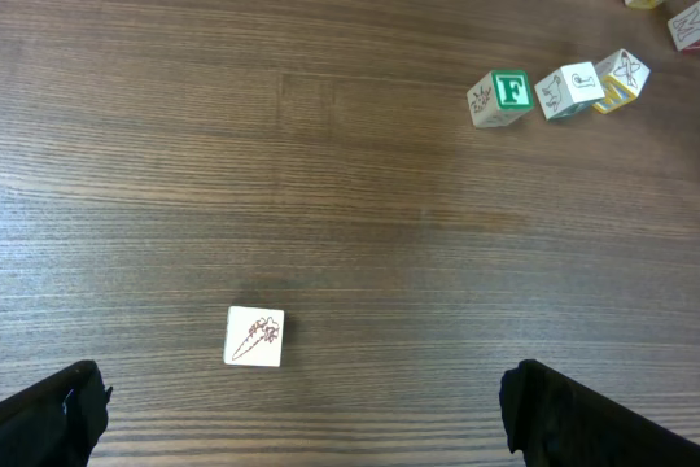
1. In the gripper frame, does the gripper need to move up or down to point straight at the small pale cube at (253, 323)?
down
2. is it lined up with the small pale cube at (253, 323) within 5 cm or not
nope
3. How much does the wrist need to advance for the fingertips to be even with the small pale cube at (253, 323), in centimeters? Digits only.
11
